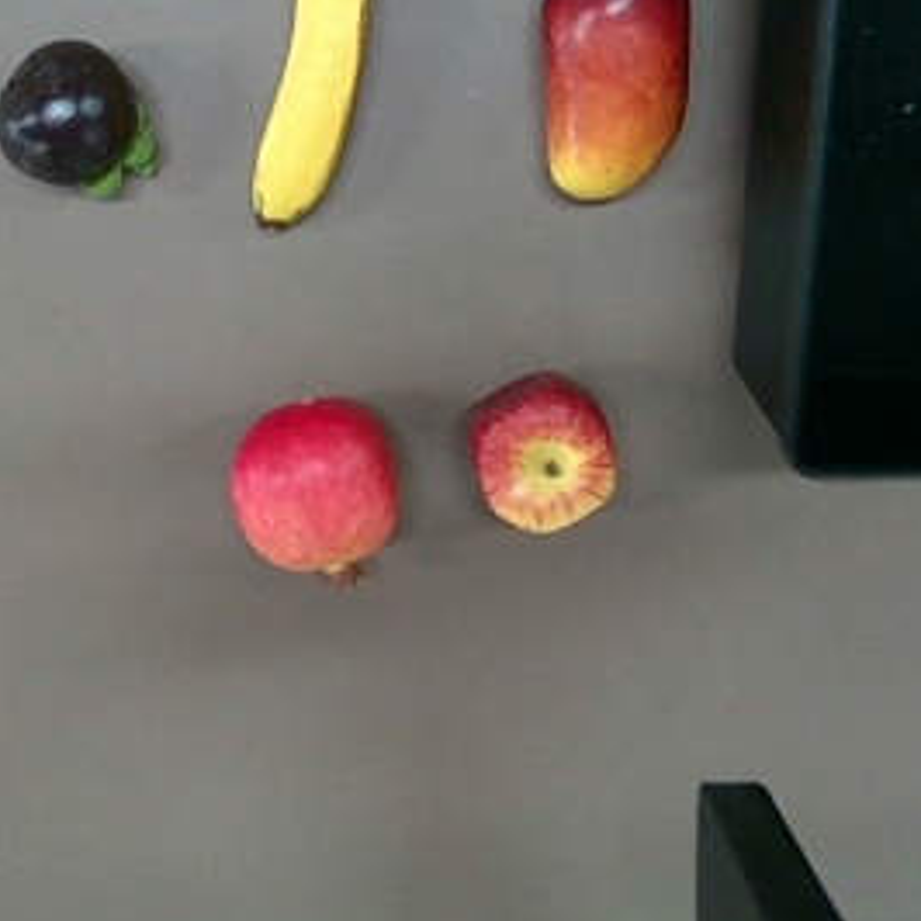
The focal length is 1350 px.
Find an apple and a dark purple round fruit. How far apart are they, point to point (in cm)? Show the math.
Apple: pixel (541, 444), depth ≈ 58.5 cm
Dark purple round fruit: pixel (74, 122), depth ≈ 56.3 cm
Difference in the image plane ≈ 24.1 cm
Depth difference = 58.5 - 56.3 = 2.2 cm
Distance = sqrt(difference in the image plane^2 + depth difference^2) = sqrt(24.1^2 + 2.2^2) = 24.2 cm
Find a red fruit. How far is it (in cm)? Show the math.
Position in the image: (309, 472)
Opposite edges: (315, 399), (315, 573)
Span in pixels = 573 - 399 = 174 px
True span ≈ 7.6 cm
Depth = focal length * true span / span in pixels = 1350 * 7.6 / 174 = 59.0 cm
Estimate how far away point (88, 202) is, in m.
0.622
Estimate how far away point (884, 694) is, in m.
0.672
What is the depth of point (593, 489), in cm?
58.6
